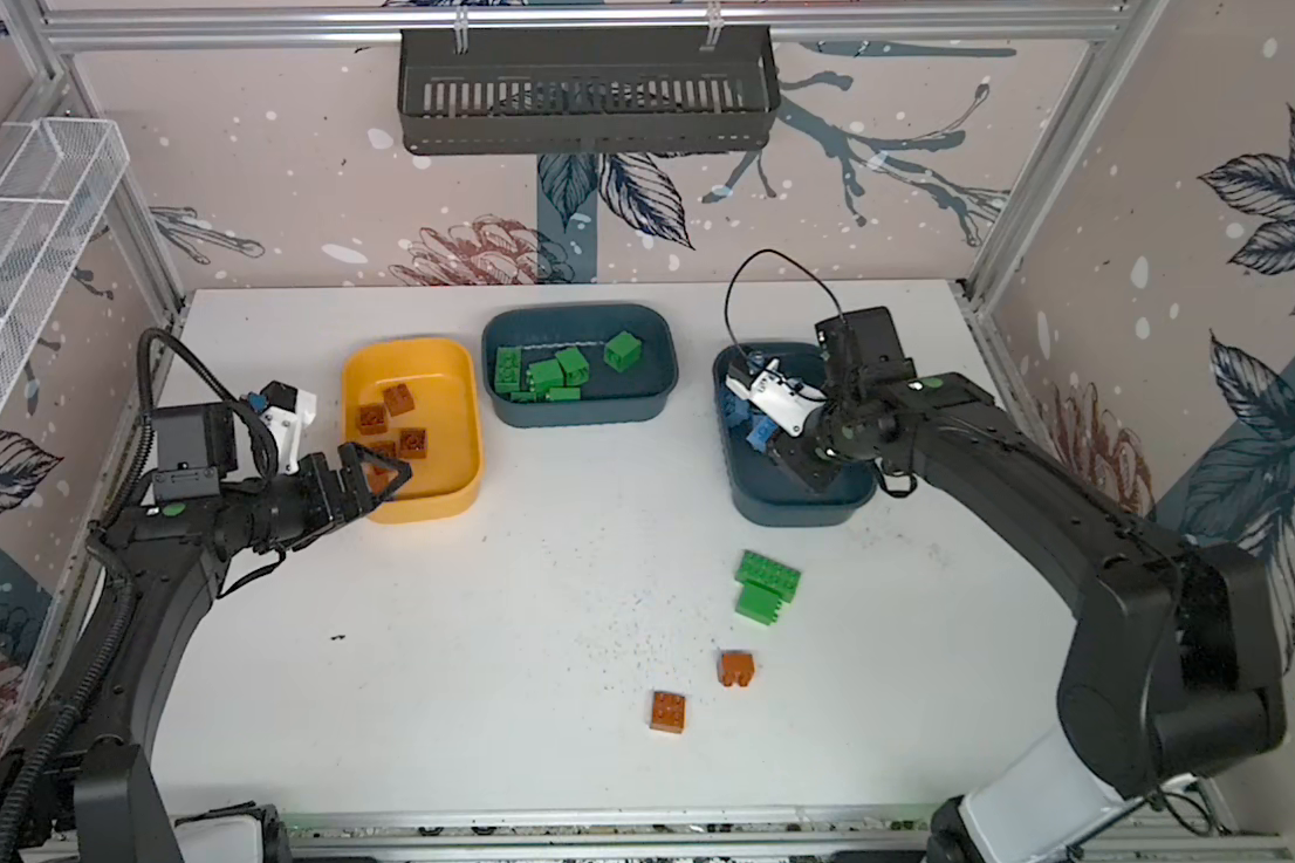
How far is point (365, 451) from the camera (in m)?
0.769
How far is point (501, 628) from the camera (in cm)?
91.4
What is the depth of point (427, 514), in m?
1.004
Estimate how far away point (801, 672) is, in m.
0.879
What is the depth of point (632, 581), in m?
0.955
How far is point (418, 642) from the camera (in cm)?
91.0
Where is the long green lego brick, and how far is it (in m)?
(508, 358), 1.144 m
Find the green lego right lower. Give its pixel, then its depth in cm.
(756, 603), 92.6 cm
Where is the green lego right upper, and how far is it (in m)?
(766, 573), 0.942 m
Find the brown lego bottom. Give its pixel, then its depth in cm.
(669, 711), 84.0 cm
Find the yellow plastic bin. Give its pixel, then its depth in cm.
(417, 399), 111.6 cm
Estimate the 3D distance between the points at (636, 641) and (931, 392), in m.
0.419
